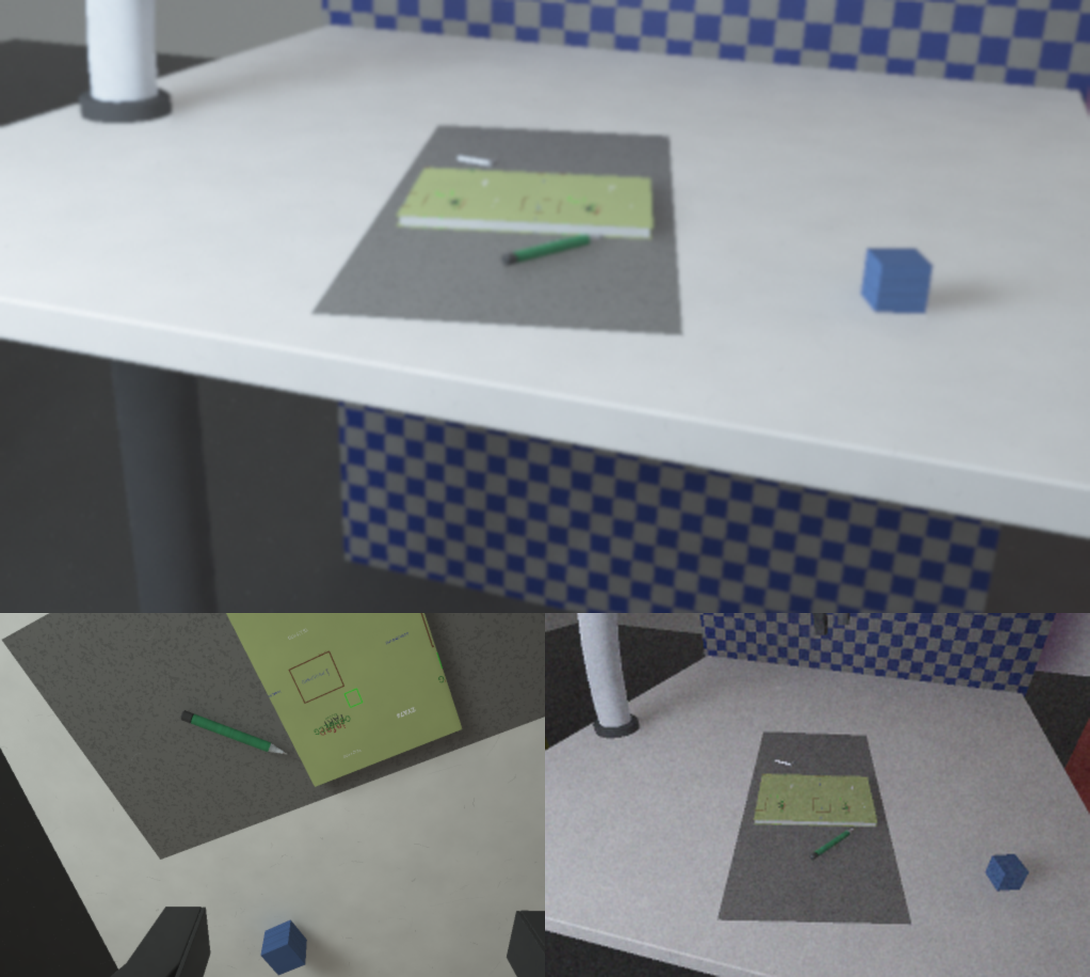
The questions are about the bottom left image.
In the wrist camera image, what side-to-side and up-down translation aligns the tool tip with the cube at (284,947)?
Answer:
Left by 0.042 meters, down by 0.255 meters
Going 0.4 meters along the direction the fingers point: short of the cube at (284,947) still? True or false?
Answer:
False
